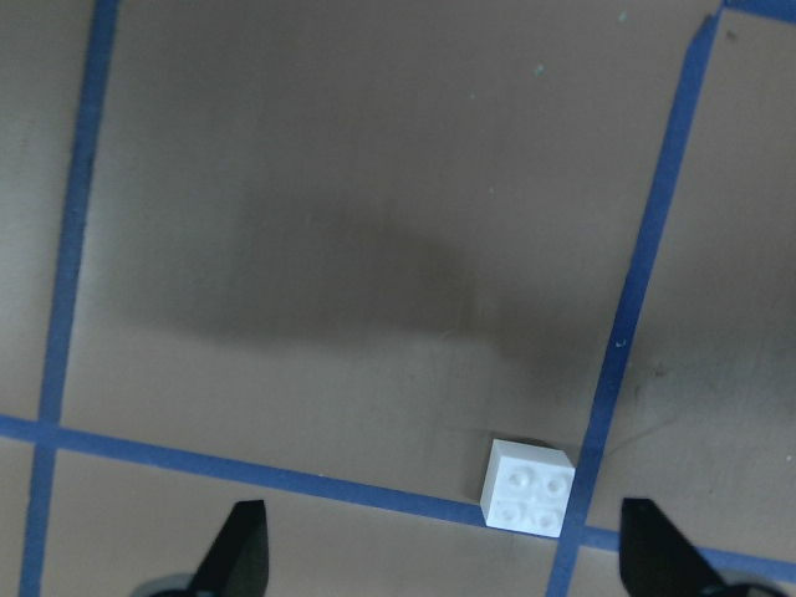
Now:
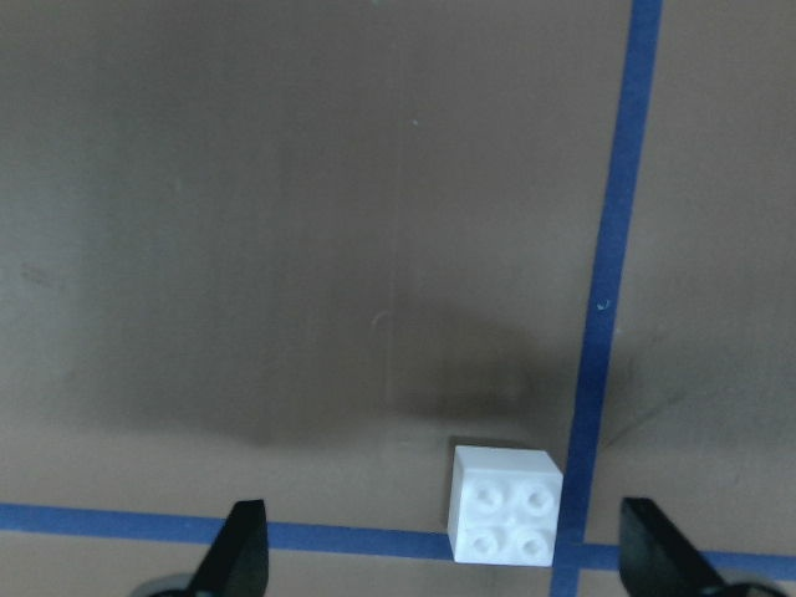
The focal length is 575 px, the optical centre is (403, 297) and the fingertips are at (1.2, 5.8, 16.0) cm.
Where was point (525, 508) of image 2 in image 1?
[544, 491]
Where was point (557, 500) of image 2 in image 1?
[569, 488]
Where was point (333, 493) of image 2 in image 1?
[395, 464]
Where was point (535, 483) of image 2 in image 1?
[553, 474]
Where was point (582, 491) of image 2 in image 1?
[588, 485]
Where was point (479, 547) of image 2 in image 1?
[506, 516]
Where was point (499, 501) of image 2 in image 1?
[525, 484]
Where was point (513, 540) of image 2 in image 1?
[532, 513]
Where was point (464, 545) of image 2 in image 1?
[495, 513]
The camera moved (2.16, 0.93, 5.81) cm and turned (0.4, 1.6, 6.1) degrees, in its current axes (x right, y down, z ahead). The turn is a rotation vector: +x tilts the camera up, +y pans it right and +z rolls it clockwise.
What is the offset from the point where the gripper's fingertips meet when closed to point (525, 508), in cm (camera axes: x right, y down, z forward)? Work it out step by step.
Same point in image 1: (544, 491)
Lens distortion: small
Corrected for the turn = (544, 491) rotated by (-0.4, -1.6, -6.1) degrees = (547, 479)
Parallax in y = 479 - 508 = -29 px
Pixels from centre = 479 - 297 = 182 px
Depth = (focal length × move down - pixels from centre × move ahead) / parallax = (575 × 0.93 - 182 × 5.81) / (-29) = (534.75 - 1057.42) / (-29) = -522.67 / (-29) = 18.0 cm
Right of the camera = (x - centre x) × depth / focal length = (525 - 403) × 18.0 / 575 = 3.8 cm
Down from the camera = (y - centre y) × depth / focal length = (508 - 297) × 18.0 / 575 = 6.6 cm
From the fingertips = (right, down, depth) - fingertips = (3.8, 6.6, 18.0) - (1.2, 5.8, 16.0) = (2.6, 0.8, 2.0) cm
Between the fingers? no
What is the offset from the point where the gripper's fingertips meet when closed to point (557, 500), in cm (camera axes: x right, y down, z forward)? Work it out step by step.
Same point in image 1: (569, 488)
Lens distortion: small
Corrected for the turn = (569, 488) rotated by (-0.4, -1.6, -6.1) degrees = (571, 473)
Parallax in y = 473 - 500 = -27 px
Pixels from centre = 473 - 297 = 176 px
Depth = (focal length × move down - pixels from centre × move ahead) / parallax = (575 × 0.93 - 176 × 5.81) / (-27) = (534.75 - 1022.56) / (-27) = -487.81 / (-27) = 18.1 cm
Right of the camera = (x - centre x) × depth / focal length = (557 - 403) × 18.1 / 575 = 4.8 cm
Down from the camera = (y - centre y) × depth / focal length = (500 - 297) × 18.1 / 575 = 6.4 cm
From the fingertips = (right, down, depth) - fingertips = (4.8, 6.4, 18.1) - (1.2, 5.8, 16.0) = (3.6, 0.6, 2.1) cm
Between the fingers? no
